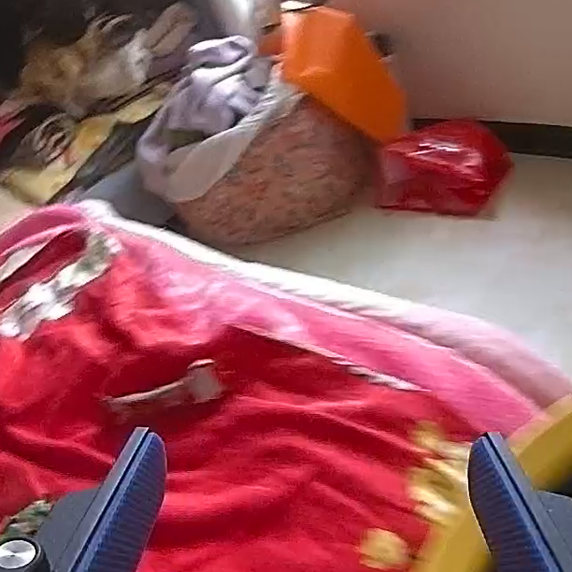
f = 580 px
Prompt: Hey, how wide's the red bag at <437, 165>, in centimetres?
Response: 34.6 cm

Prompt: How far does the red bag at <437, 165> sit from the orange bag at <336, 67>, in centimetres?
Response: 36.5 cm

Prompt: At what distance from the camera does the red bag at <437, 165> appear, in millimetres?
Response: 1408 mm

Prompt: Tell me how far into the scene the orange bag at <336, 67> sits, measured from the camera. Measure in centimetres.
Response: 140.3 cm

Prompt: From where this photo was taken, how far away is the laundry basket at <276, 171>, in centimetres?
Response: 145.8 cm

